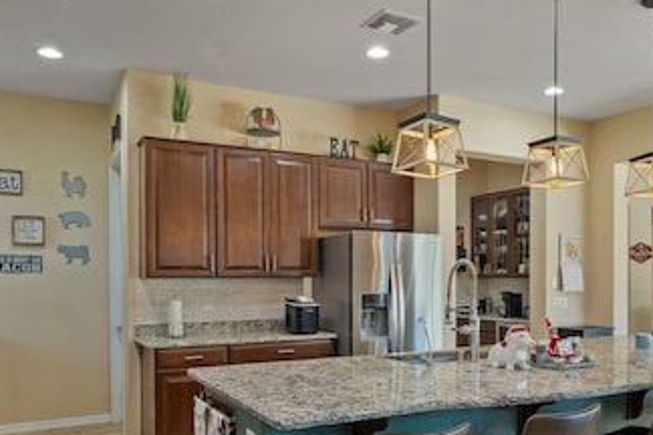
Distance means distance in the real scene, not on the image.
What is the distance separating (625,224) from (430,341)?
265 cm

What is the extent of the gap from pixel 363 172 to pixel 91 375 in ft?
10.1

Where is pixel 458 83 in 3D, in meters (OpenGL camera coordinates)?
(1.12, 1.09, -5.17)

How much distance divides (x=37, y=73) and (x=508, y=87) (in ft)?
12.4

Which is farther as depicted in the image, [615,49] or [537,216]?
[537,216]

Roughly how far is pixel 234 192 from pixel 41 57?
5.32 ft

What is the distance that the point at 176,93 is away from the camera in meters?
4.93

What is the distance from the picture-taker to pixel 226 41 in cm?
435

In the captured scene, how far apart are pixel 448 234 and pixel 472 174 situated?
3.21 m

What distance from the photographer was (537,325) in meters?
6.13

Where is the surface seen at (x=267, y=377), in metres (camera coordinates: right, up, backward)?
(-0.25, -0.69, -2.57)

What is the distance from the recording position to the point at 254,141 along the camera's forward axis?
5.30m

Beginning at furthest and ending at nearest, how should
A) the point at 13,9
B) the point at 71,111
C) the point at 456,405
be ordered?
the point at 71,111
the point at 13,9
the point at 456,405

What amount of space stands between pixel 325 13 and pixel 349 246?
5.76 ft

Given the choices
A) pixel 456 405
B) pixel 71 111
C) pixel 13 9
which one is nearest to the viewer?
pixel 456 405

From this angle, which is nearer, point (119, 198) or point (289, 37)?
point (289, 37)

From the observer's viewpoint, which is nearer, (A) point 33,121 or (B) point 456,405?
(B) point 456,405

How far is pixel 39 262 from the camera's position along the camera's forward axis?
5.50 metres

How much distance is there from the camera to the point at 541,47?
436 centimetres

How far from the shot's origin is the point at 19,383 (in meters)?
5.32

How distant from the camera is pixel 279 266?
514 cm

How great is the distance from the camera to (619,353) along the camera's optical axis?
10.9 feet

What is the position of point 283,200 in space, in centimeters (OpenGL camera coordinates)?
(-34, 12, -520)
